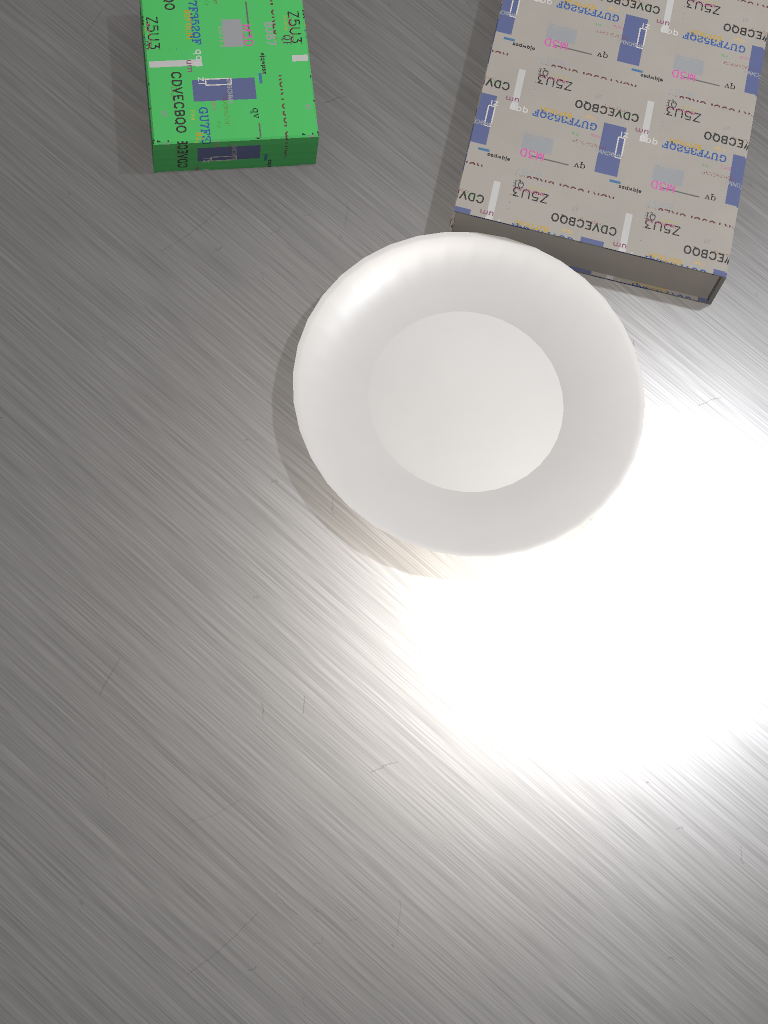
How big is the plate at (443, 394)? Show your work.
Real span: about 15.7 cm
Endpoints: (293, 394), (643, 394)
Apparent span = 643 - 293 = 350 px
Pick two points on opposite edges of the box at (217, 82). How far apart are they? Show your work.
Real span: about 7.6 cm
Endpoints: (146, 86), (311, 78)
Apparent span = sqrt((311 - 146)^2 + (86 - 78)^2) = 165 px
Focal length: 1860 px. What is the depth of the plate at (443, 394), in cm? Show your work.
Depth = focal length * real span / apparent span = 1860 * 15.7 / 350 = 83.4 cm
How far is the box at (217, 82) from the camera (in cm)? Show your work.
Depth = focal length * real span / apparent span = 1860 * 7.6 / 165 = 85.7 cm
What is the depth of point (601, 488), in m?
0.82
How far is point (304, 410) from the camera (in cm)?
81.4
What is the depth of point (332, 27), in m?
0.90
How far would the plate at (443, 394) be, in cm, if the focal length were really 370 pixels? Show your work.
Depth = focal length * real span / apparent span = 370 * 15.7 / 350 = 16.6 cm
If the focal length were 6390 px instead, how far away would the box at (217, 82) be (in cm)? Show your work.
Depth = focal length * real span / apparent span = 6390 * 7.6 / 165 = 294.3 cm
